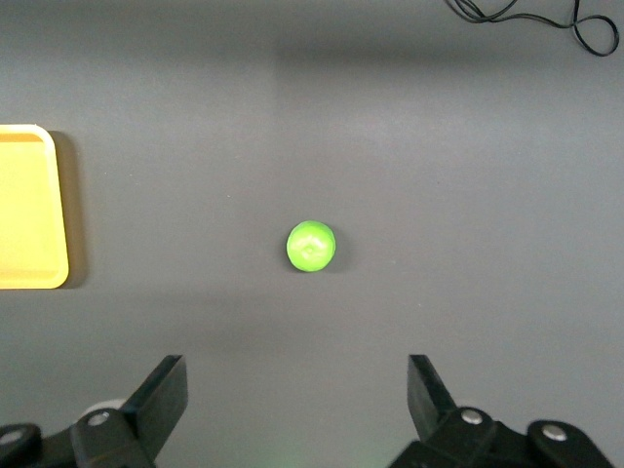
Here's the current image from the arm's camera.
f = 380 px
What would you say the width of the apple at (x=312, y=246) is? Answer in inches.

3 inches

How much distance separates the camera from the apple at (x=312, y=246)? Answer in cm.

57 centimeters

